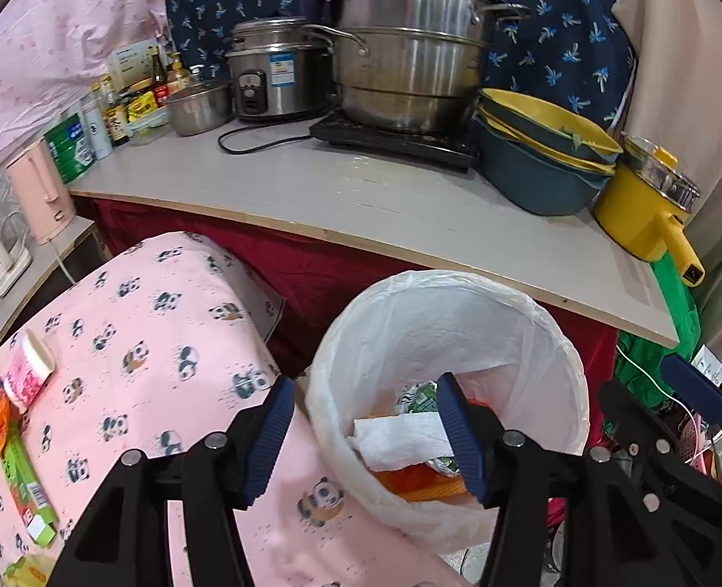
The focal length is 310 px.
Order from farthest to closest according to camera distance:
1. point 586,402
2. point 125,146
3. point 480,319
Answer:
point 125,146 → point 480,319 → point 586,402

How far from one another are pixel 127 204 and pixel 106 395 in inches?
18.74

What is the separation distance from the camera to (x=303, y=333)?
69.0 centimetres

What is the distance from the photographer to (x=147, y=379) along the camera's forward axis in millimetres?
238

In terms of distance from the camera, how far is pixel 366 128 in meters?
0.465

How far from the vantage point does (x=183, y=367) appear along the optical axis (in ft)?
0.812

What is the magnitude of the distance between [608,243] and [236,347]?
531mm

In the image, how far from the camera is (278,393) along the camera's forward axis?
0.335 ft

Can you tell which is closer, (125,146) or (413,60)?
(413,60)

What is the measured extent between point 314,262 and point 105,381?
39.2cm

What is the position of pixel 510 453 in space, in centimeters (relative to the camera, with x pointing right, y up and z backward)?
(4.0, -4.3, -6.7)

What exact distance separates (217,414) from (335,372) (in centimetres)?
11.0

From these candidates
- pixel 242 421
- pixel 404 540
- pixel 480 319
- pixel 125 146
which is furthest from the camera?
pixel 125 146

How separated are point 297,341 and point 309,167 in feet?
1.322

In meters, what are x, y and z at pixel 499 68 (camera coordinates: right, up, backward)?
(0.356, 0.583, -0.583)

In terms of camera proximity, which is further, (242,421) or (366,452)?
(366,452)

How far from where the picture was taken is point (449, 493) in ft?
1.034

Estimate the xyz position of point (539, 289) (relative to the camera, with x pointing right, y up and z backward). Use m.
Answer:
(0.191, 0.005, -0.292)

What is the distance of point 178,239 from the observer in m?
0.381

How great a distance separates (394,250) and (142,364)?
0.959ft

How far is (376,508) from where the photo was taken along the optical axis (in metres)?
0.169

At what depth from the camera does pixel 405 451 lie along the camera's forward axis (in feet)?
1.090

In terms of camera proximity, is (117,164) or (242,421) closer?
(242,421)
